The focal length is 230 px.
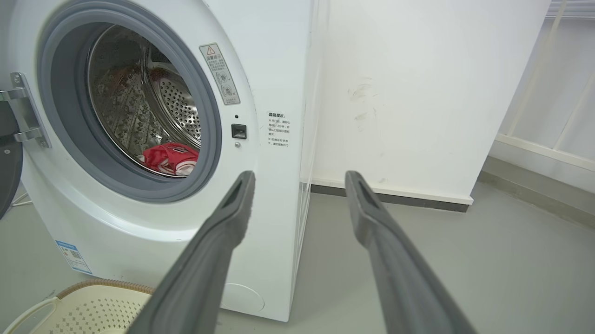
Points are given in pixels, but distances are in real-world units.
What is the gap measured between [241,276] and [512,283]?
815 millimetres

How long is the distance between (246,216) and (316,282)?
2.138 feet

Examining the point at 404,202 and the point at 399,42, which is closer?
the point at 399,42

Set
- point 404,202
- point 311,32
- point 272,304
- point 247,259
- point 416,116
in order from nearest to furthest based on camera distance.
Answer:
point 311,32 < point 247,259 < point 272,304 < point 416,116 < point 404,202

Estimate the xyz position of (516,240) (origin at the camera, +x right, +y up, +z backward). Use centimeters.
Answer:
(83.6, -29.0, -82.7)

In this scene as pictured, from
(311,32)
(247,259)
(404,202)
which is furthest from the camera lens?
(404,202)

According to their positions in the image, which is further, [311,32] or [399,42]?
[399,42]

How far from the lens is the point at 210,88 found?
326 millimetres

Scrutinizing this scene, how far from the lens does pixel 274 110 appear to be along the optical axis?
30.2 centimetres

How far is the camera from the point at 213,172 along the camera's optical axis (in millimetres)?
391

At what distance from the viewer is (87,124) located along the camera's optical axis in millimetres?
461

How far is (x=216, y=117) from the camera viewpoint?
1.129 feet

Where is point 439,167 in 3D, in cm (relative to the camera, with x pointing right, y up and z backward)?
(56.9, -1.4, -89.6)

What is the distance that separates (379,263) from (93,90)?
627mm

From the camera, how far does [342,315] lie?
57.2cm

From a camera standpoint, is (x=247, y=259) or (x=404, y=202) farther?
(x=404, y=202)

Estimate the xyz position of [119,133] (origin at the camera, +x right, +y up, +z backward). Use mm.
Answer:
(-474, 83, -607)

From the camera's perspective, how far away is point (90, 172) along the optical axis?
43.8 cm

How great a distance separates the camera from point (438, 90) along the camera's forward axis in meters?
0.778

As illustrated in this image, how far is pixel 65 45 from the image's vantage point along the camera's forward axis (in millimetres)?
348

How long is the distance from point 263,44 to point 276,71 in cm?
3.3

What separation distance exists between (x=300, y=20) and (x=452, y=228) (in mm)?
963

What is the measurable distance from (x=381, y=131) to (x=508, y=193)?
0.827 metres
